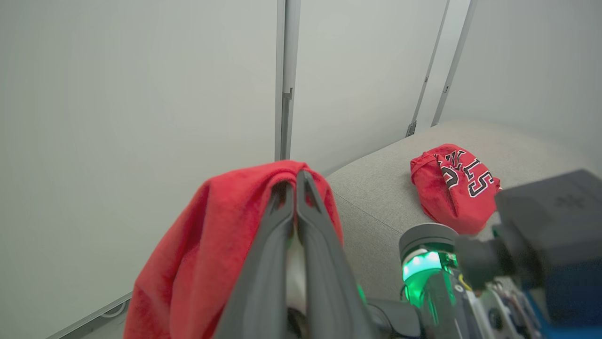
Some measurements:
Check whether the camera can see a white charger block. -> Nope.
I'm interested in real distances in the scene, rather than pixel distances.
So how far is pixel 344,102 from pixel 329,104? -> 0.091 meters.
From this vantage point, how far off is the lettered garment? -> 0.388 meters.
